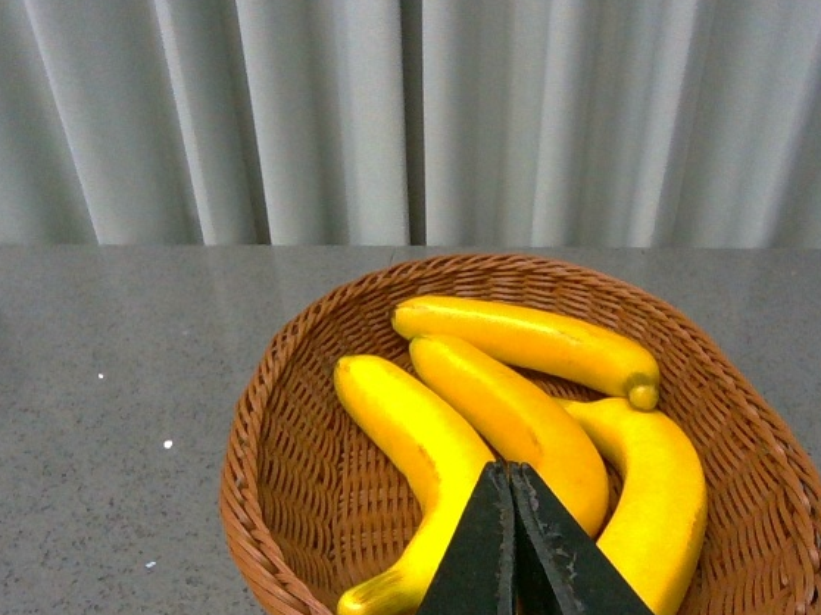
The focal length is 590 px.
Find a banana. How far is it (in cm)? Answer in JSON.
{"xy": [577, 350], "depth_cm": 36.3}
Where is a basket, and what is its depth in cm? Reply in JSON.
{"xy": [318, 512], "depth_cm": 28.6}
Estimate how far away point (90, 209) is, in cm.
62.5
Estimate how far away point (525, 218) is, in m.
0.661
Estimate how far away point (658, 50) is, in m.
0.558
